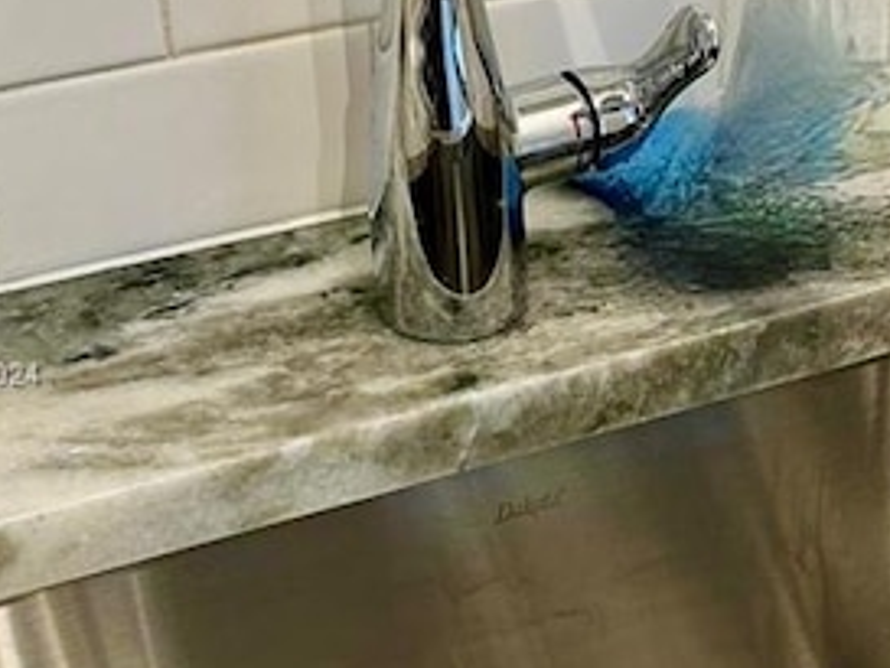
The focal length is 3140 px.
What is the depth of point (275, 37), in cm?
109.8
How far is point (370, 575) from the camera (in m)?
1.05
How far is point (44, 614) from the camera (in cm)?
100.5
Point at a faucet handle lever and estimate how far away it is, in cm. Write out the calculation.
Location: (611, 102)
Opposite edges: (516, 161), (715, 34)
Apparent span = sqrt((715 - 516)^2 + (161 - 34)^2) = 236 px
True span: about 8.0 cm
Depth = focal length * true span / apparent span = 3140 * 8.0 / 236 = 106.4 cm
